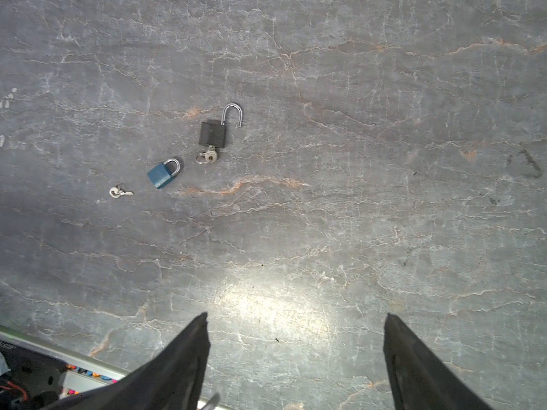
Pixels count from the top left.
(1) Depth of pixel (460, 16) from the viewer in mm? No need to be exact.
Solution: 281
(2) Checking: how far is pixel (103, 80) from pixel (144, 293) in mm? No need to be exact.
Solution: 283
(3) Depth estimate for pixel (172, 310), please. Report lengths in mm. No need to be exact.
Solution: 333
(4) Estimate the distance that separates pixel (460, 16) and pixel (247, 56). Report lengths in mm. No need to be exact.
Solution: 295
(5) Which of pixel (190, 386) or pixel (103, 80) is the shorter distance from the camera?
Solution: pixel (190, 386)
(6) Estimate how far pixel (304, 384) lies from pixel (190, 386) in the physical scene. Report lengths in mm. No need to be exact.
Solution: 280
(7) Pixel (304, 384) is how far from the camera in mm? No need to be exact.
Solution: 312
